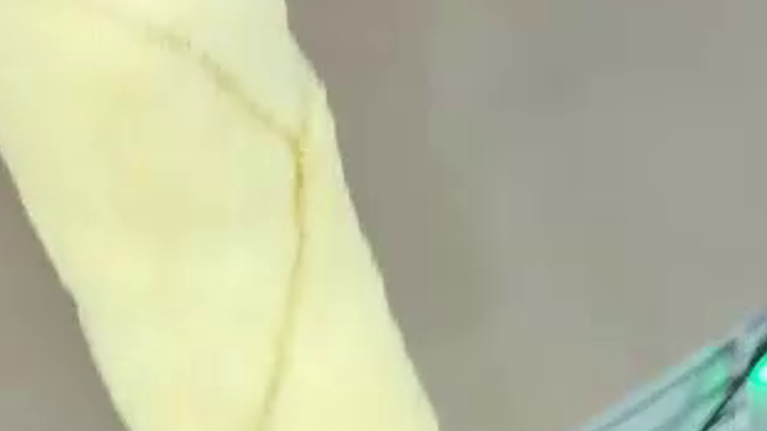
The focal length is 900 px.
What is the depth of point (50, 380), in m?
0.256
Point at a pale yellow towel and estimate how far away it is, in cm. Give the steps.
Position in the image: (179, 370)
Endpoints: (37, 236), (336, 131)
Apparent size = √((336 - 37)² + (236 - 131)²) = 317 px
Physical size ≈ 7.4 cm
Distance from the camera = focal length × physical size / apparent size = 900 × 7.4 / 317 = 21.0 cm
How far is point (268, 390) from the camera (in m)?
0.205
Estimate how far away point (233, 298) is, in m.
0.195
